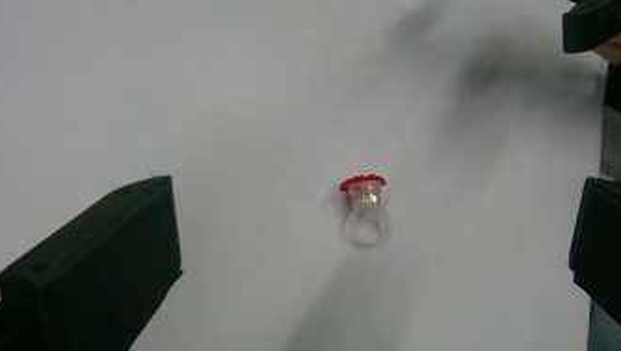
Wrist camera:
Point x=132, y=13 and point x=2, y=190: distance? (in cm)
14.5 centimeters
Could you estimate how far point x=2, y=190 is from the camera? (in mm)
182 millimeters
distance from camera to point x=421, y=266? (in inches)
7.5 inches
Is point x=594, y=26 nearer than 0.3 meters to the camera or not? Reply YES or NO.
YES
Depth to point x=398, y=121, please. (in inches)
9.8 inches
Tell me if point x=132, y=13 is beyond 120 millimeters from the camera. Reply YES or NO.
YES
